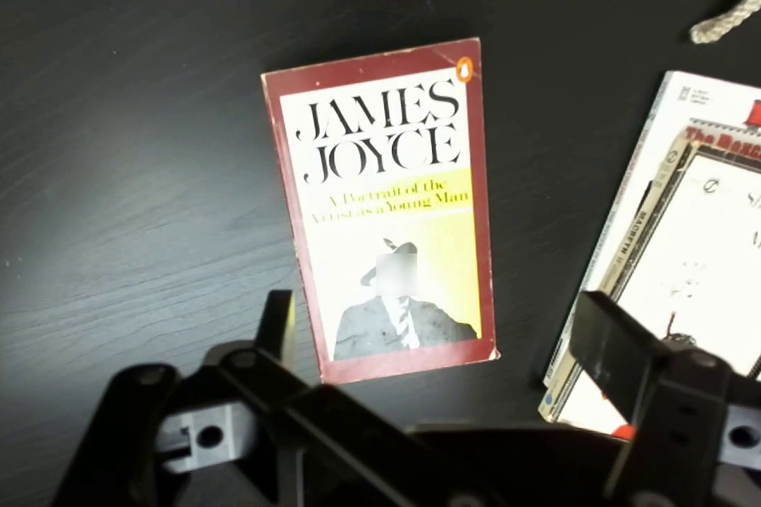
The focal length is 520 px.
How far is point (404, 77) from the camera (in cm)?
24.4
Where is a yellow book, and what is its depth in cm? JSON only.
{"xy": [387, 190], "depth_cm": 26.2}
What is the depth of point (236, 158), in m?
0.28
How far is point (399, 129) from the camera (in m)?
0.25
